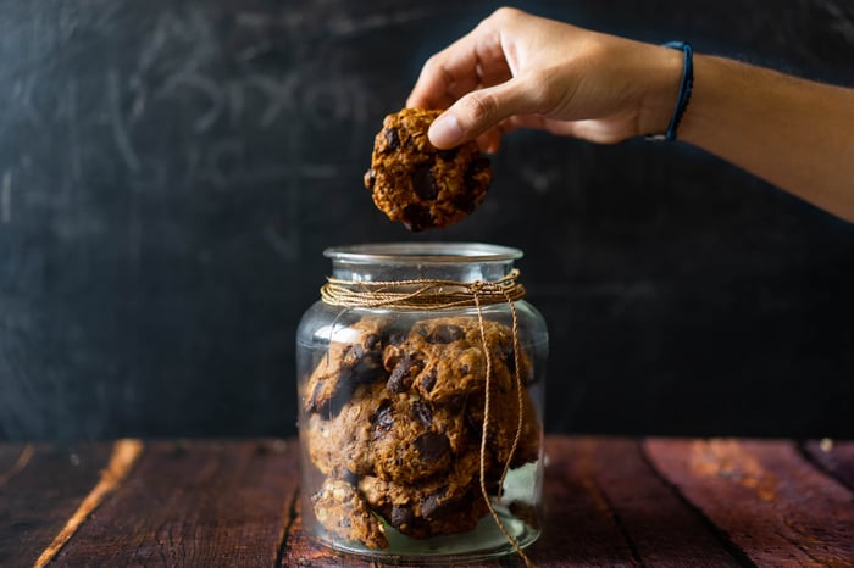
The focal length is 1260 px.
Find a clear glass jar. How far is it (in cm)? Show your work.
Location: (421, 411)
Edge pixels: (419, 243), (423, 562)
Apparent size = √((423 − 419)² + (562 − 243)²) = 319 px
True size ≈ 17.6 cm
Depth = focal length × true size ÷ apparent size = 1260 × 17.6 ÷ 319 = 69.5 cm
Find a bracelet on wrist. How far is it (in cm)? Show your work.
Location: (682, 92)
Edge pixels: (669, 140), (689, 44)
Apparent size = √((689 − 669)² + (140 − 44)²) = 98 px
True size ≈ 6.0 cm
Depth = focal length × true size ÷ apparent size = 1260 × 6.0 ÷ 98 = 77.1 cm
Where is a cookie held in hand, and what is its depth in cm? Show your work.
Location: (423, 173)
Edge pixels: (375, 139), (473, 209)
Apparent size = √((473 − 375)² + (209 − 139)²) = 120 px
True size ≈ 6.8 cm
Depth = focal length × true size ÷ apparent size = 1260 × 6.8 ÷ 120 = 71.4 cm
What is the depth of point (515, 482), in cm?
73.3
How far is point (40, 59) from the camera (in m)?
0.955
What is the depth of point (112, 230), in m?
0.975
